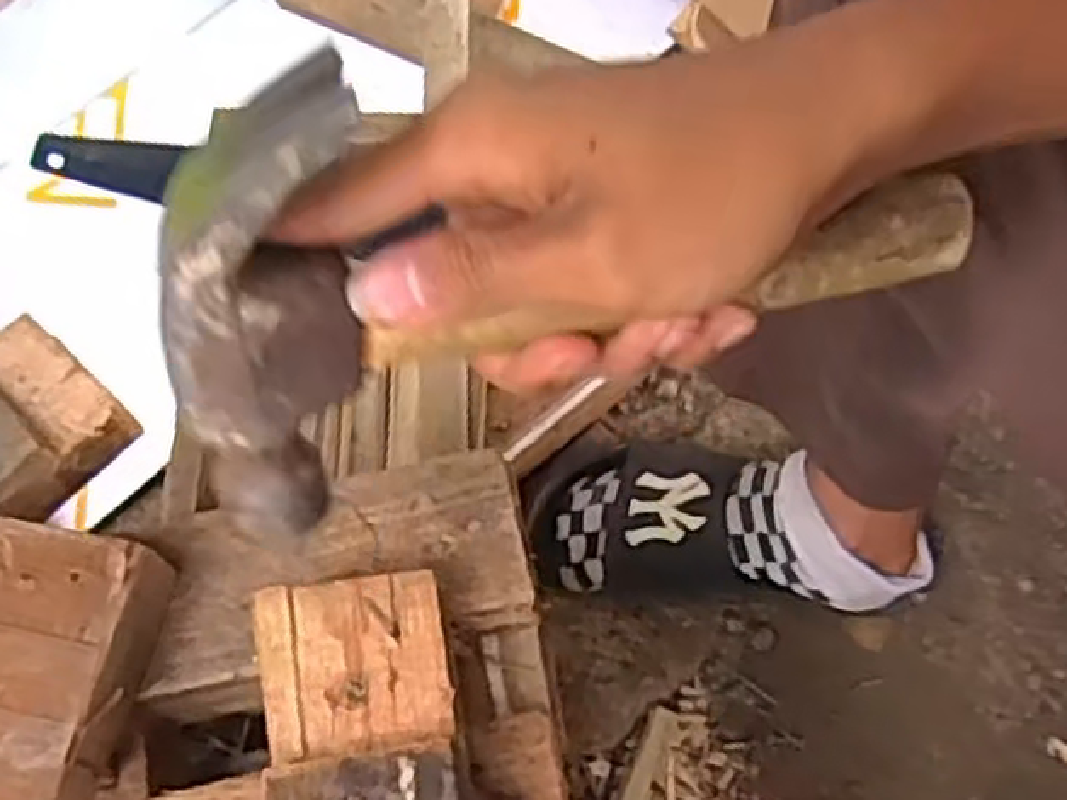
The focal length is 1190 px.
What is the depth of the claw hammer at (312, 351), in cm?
30.2
